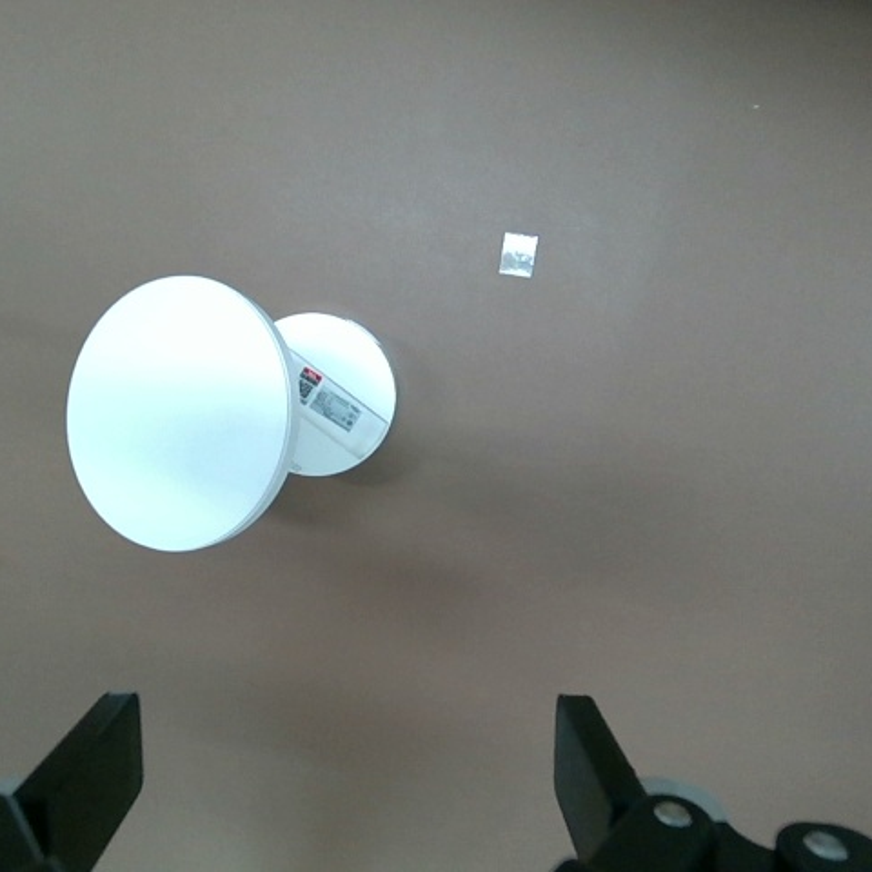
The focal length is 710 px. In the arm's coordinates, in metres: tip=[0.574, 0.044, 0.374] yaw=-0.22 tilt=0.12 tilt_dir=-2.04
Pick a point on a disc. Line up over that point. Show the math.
Disc: pixel (180, 411)
Spot straight below the gripper: (396, 422)
Gap right in the image ~ -0.081 m
Gap up in the image ~ 0.050 m
Image right, in the arm's axes = (cos(yaw), sin(yaw)) = (cos(-0.22), sin(-0.22)) = (0.976, -0.218)
Image up, in the arm's axes = (-sin(yaw), cos(yaw)) = (0.218, 0.976)
Move = gap right * image right + gap up * image up = -0.081 * (0.976, -0.218) + 0.050 * (0.218, 0.976) = (-0.068, 0.066) m
New position = tip + move = (0.574, 0.044) + (-0.068, 0.066) = (0.506, 0.110) m
Distance to move = sqrt((-0.068)**2 + 0.066**2) = 0.095 m
Lined up before moving (within 0.02 m)? 0.095 >= 0.02, so no
